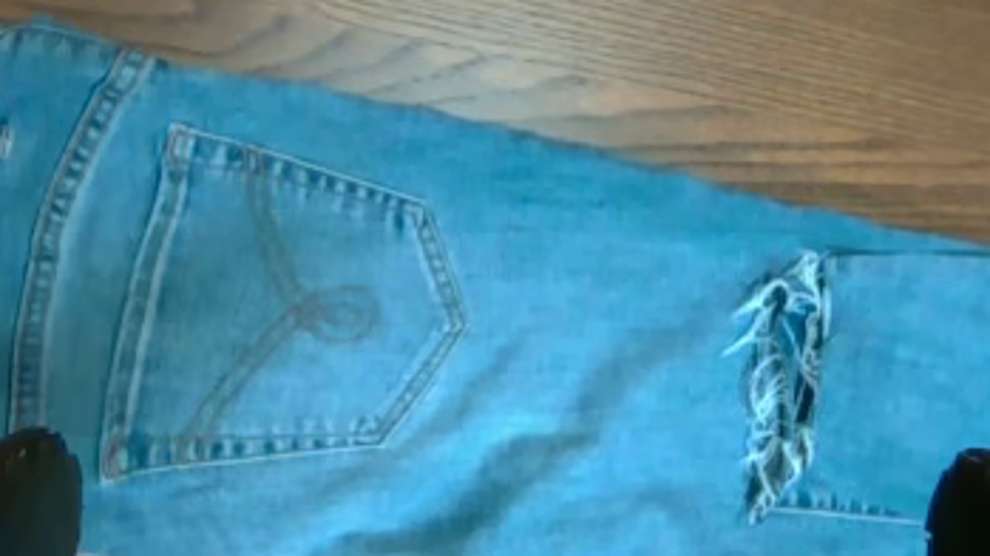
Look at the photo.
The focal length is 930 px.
Input: As seen in the picture, which way should the gripper move horizontally to close the gap between itself and the denim at x=409, y=341?
Output: Left
Input: So in this frame, is the back pocket at x=290, y=327 off to the left or the right of the gripper?
Output: Left
